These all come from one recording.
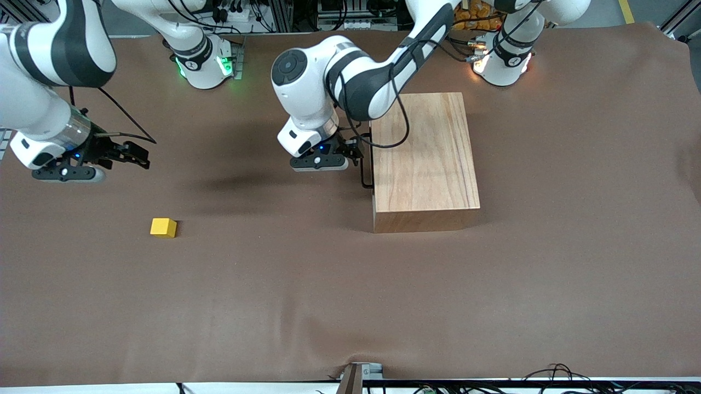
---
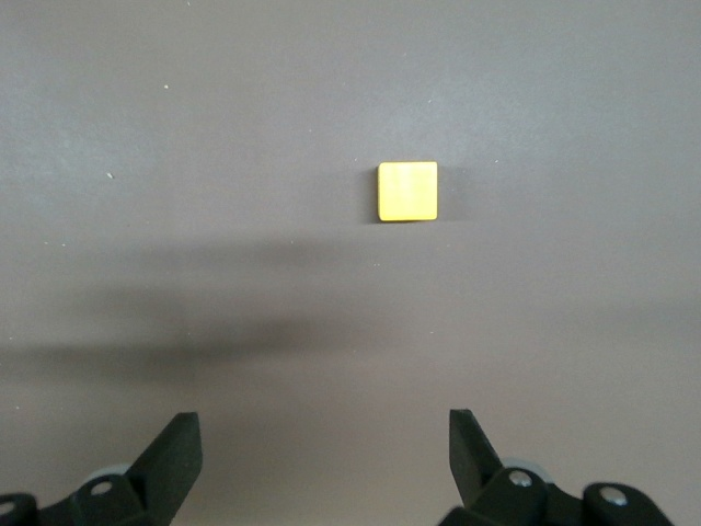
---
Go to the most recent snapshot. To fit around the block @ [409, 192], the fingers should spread 5.2 centimetres.
